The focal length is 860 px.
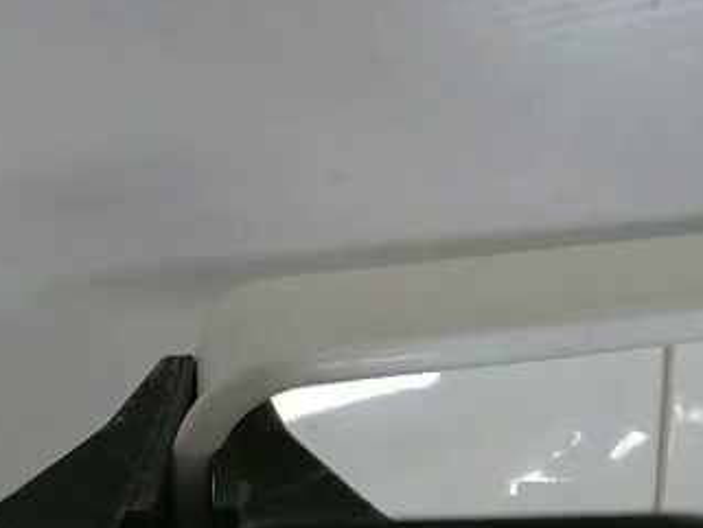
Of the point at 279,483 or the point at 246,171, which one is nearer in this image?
the point at 279,483

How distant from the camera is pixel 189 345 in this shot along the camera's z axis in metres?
0.28

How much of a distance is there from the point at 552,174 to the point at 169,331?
130 millimetres

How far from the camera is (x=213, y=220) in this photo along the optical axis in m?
0.27

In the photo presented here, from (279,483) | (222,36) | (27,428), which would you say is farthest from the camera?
(27,428)

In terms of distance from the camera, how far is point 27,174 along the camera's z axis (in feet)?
0.88

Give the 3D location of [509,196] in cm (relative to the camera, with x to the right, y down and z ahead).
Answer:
(4.7, -2.1, 27.0)

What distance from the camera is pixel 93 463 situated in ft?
0.31

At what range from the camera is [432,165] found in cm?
26.8

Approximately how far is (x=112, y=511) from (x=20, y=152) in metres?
0.21

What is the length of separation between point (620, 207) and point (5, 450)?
0.22 metres

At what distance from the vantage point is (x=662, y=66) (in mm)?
263

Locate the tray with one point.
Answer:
(471, 296)

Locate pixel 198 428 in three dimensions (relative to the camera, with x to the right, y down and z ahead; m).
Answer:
(-0.019, 0.020, 0.102)

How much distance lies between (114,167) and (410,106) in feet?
0.31

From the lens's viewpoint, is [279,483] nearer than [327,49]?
Yes

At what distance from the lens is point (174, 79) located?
0.26m

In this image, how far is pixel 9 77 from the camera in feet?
0.86
